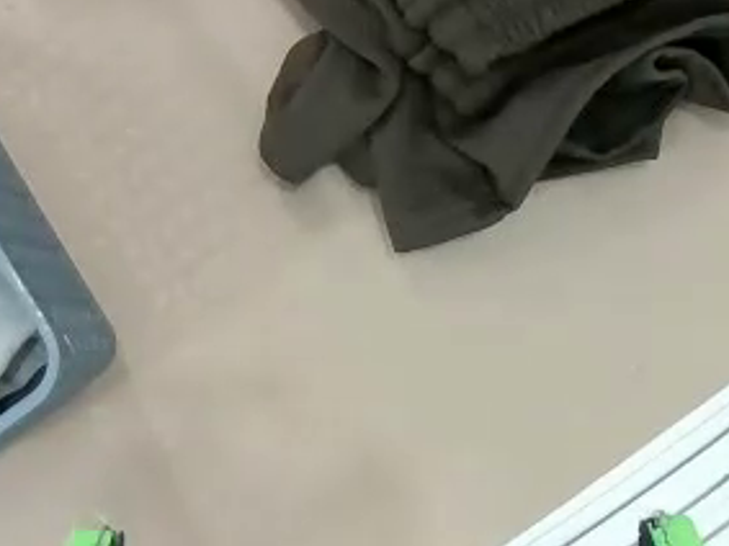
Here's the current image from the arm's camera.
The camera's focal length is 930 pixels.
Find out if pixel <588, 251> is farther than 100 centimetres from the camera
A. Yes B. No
B. No

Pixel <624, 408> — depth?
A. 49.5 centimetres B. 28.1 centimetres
A. 49.5 centimetres

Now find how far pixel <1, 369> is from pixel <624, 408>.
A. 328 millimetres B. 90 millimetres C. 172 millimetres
A. 328 millimetres

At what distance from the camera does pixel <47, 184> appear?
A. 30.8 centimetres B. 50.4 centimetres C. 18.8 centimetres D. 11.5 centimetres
B. 50.4 centimetres

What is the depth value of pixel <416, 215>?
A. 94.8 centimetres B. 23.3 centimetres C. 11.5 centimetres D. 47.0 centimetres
D. 47.0 centimetres

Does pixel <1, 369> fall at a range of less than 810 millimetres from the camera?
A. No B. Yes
B. Yes

